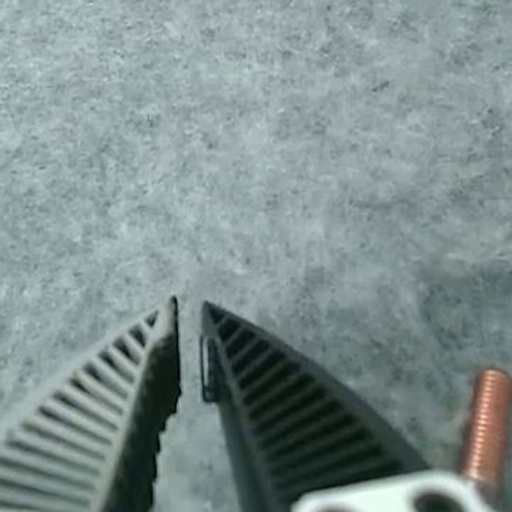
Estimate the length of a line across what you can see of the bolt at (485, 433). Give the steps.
Actual size ≈ 1.0 cm
Edges: (466, 430), (509, 437)
Size in the image = sqrt((509 - 466)^2 + (437 - 430)^2) = 44 px
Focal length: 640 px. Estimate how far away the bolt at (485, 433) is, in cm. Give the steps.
Distance = focal length * actual size / size in the image = 640 * 1.0 / 44 = 14.5 cm
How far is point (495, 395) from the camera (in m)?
0.162
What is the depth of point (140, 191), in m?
0.208
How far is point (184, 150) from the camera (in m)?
0.214
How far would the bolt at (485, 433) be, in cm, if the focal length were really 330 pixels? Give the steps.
Distance = focal length * actual size / size in the image = 330 * 1.0 / 44 = 7.5 cm
